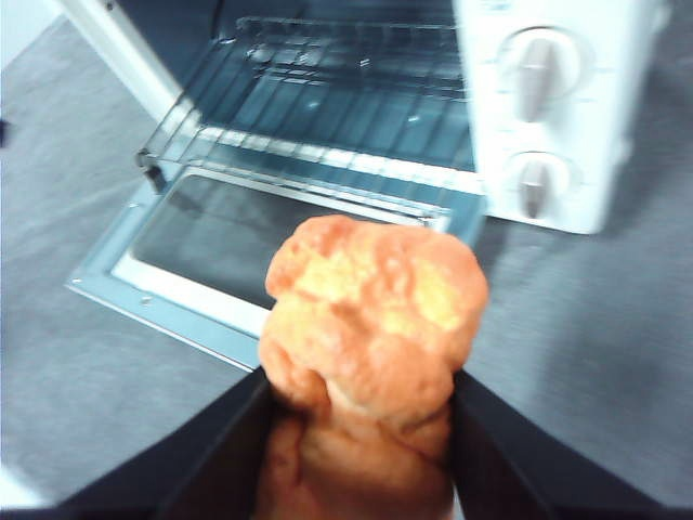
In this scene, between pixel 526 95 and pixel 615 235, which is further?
pixel 615 235

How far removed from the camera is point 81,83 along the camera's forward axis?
2.083 ft

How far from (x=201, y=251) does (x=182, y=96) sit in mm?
131

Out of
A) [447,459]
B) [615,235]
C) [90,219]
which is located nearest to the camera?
[447,459]

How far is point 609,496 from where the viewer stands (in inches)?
2.67

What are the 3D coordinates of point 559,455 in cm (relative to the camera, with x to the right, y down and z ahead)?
(3.3, 3.1, 7.8)

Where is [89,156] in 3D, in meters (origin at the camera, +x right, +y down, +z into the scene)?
(-0.296, -0.114, 0.547)

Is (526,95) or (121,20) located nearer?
(526,95)

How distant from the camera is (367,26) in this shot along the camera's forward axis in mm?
440

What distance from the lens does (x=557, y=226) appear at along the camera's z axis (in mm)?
309

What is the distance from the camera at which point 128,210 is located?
17.34 inches

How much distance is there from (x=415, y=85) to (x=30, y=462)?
0.426 meters

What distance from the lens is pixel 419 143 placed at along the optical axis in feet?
1.315

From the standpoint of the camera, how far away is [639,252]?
0.315 m

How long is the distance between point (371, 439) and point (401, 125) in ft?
1.165

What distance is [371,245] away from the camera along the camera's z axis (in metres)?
0.099

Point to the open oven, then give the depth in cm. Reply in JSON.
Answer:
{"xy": [563, 120], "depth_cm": 23.5}

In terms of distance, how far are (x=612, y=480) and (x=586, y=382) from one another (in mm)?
236
